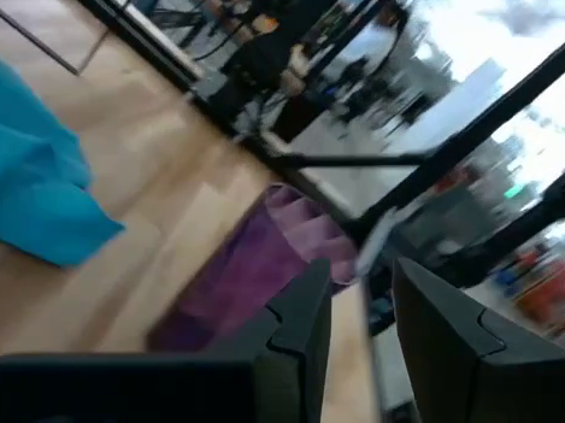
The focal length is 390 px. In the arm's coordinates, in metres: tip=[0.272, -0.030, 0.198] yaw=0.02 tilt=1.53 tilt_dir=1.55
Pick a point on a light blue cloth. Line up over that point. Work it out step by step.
Light blue cloth: at (18, 176)
Going straight down, the gripper lands: below the picture
Offset right in the picture ≈ -0.144 m
Offset up in the picture ≈ 0.163 m
Picture right, in the arm's axes = (cos(yaw), sin(yaw)) = (cos(0.02), sin(0.02)) = (1.000, 0.020)
Picture up, in the arm's axes = (-sin(yaw), cos(yaw)) = (-0.020, 1.000)
Move = offset right × picture right + offset up × picture up = -0.144 × (1.000, 0.020) + 0.163 × (-0.020, 1.000) = (-0.147, 0.160) m
New position = tip + move = (0.272, -0.030) + (-0.147, 0.160) = (0.125, 0.130) m
Distance to move = √((-0.147)² + 0.160²) = 0.217 m
Lined up before moving (within 0.02 m)? 0.217 ≥ 0.02, so no
